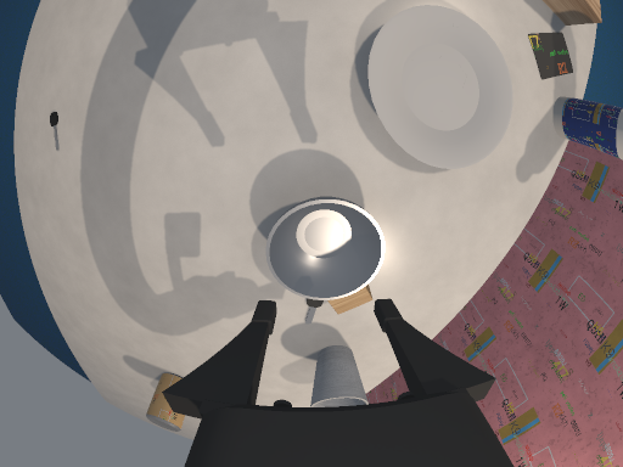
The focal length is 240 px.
depth separation the surface at x=192, y=263 to the surface at x=296, y=341: 61 mm
closer to camera (the can at x=162, y=408 vs the plate at x=441, y=86): the plate
camera-to-key at x=312, y=309 distance: 276 mm
the cup at x=337, y=380 depth estimate: 259 mm
the bowl at x=325, y=248 range from camera: 235 mm
range to the surface at x=208, y=204: 217 mm
